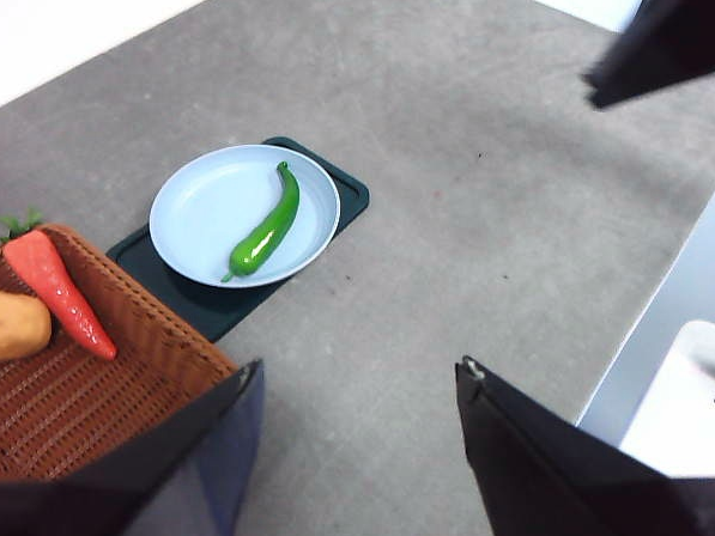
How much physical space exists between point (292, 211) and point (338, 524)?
320mm

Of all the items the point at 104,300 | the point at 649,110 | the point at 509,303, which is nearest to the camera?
the point at 104,300

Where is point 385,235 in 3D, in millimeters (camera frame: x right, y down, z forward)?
(30, -36, 598)

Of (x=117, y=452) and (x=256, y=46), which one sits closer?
(x=117, y=452)

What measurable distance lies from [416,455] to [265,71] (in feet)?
1.837

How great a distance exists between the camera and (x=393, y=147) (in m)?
0.680

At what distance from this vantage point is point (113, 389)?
0.476 meters

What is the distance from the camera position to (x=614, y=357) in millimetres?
510

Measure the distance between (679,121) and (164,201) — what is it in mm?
658

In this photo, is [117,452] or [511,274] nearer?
[117,452]

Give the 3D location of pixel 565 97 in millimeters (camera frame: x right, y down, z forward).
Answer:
(284, -233, 743)

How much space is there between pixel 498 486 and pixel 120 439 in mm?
423

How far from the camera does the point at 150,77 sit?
0.752 m

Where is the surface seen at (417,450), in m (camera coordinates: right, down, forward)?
(0.051, 0.155, 0.462)

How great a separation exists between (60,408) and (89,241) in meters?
0.195

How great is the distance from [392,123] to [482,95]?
5.48 inches

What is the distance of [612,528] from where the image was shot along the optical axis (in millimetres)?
68

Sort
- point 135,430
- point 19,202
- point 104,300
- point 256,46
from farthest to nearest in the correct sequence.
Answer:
point 256,46 > point 19,202 > point 104,300 > point 135,430

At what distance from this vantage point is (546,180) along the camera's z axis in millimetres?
651

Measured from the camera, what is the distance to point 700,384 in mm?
508

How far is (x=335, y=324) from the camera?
0.529m

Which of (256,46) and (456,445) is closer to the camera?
(456,445)

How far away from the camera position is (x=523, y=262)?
579 mm
